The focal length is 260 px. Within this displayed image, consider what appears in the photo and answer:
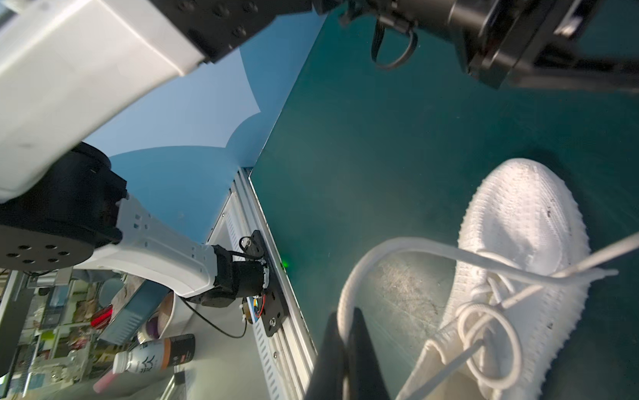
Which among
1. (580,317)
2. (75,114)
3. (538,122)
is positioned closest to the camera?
(75,114)

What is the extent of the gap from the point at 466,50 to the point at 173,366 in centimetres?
94.3

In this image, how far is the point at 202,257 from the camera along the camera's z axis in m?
0.40

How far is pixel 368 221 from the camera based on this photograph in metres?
0.37

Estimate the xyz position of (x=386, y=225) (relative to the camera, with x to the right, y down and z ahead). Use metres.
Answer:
(0.093, 0.031, 0.347)

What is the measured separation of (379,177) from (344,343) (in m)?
0.31

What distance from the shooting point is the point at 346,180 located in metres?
0.42

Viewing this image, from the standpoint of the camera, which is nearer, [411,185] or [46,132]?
[46,132]

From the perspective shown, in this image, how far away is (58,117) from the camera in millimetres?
164

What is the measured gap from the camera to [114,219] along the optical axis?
266 mm

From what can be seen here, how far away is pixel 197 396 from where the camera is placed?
2.378ft

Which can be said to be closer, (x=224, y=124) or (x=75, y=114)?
(x=75, y=114)

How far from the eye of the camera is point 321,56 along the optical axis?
1.705ft

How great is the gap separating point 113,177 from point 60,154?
90 mm

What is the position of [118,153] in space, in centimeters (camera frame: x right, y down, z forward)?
(-43.5, -9.8, 60.0)

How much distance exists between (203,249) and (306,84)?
36.4 centimetres

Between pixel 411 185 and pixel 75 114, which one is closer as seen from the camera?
pixel 75 114

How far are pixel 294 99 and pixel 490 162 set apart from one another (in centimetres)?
43.9

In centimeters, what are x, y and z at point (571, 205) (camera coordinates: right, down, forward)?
(19.9, 0.4, 18.8)

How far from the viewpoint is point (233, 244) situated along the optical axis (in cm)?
69.6

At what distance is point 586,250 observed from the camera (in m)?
0.18

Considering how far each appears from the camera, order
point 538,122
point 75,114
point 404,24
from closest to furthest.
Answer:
point 404,24, point 75,114, point 538,122

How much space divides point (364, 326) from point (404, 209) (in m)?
0.27
